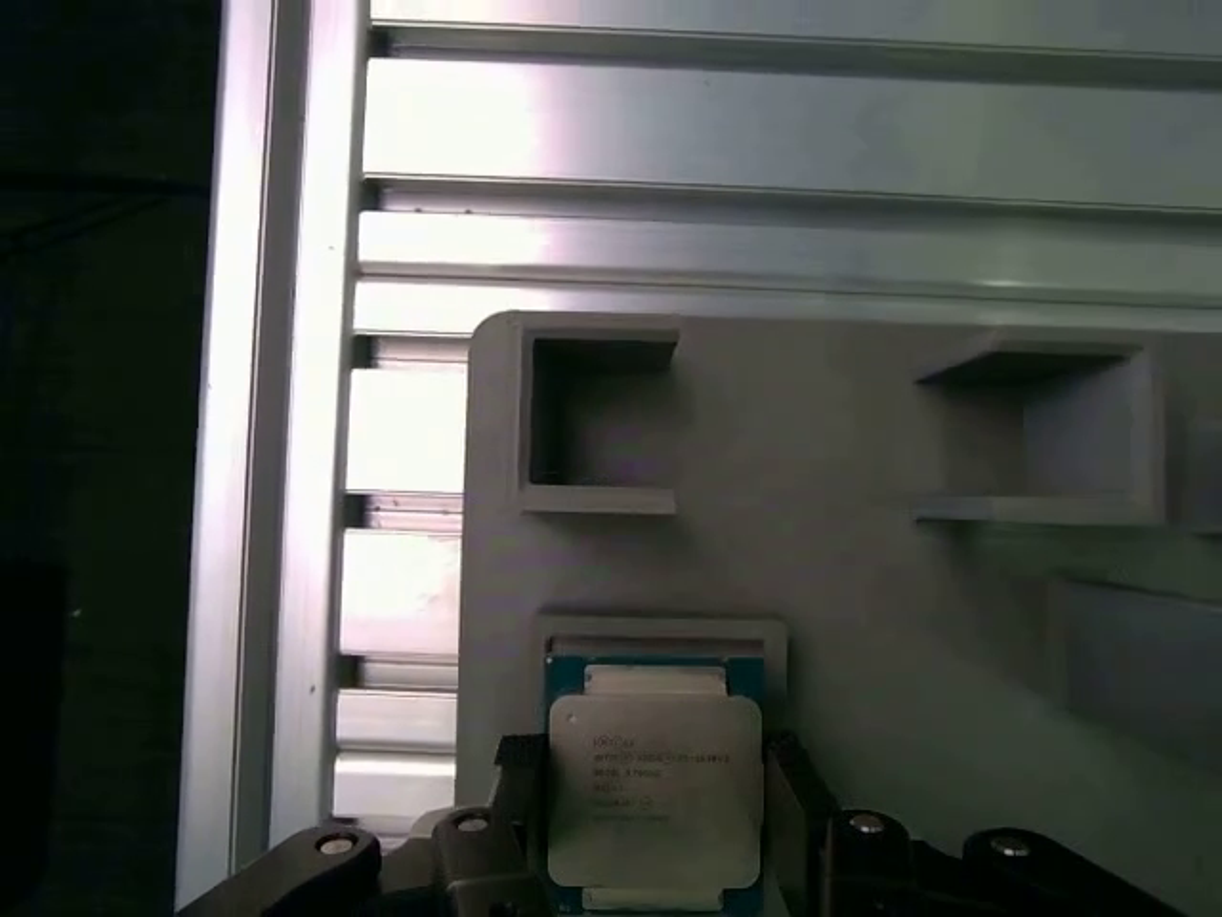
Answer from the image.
Q1. Teleop here, how wide is the grey fixture block at 1051,421 so I can set the jaws?
[A] 47 mm [B] 22 mm [C] 10 mm
A1. [A]

